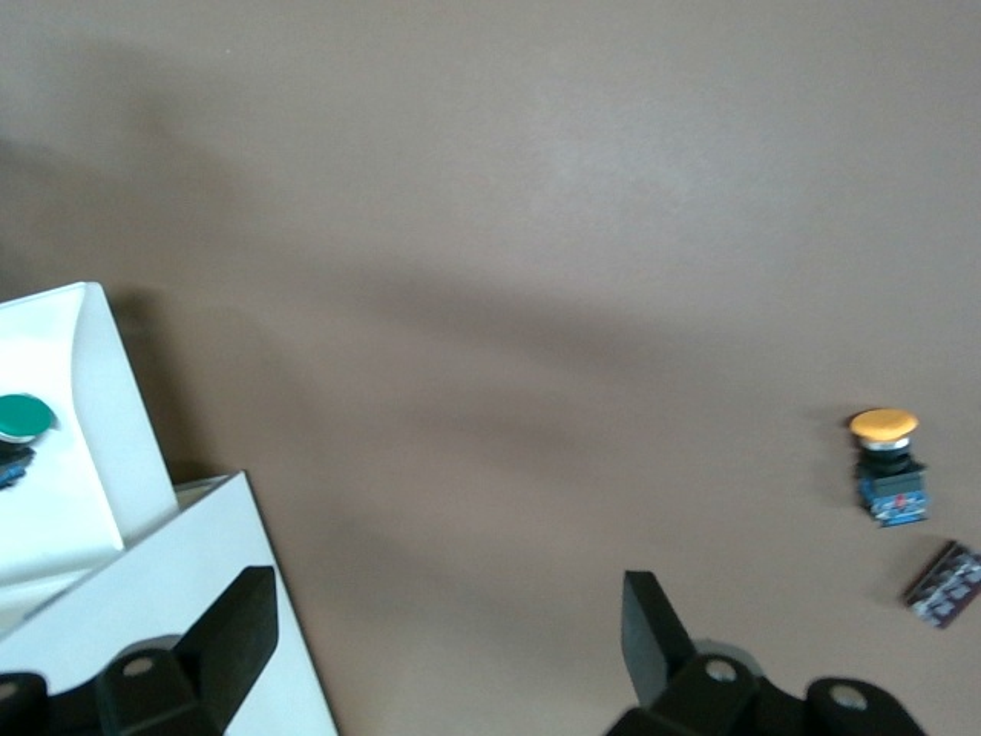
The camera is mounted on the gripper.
Is the green cap at (25, 414) less than 280 mm from where the fingers end? Write 1 for yes and 0 for no.
0
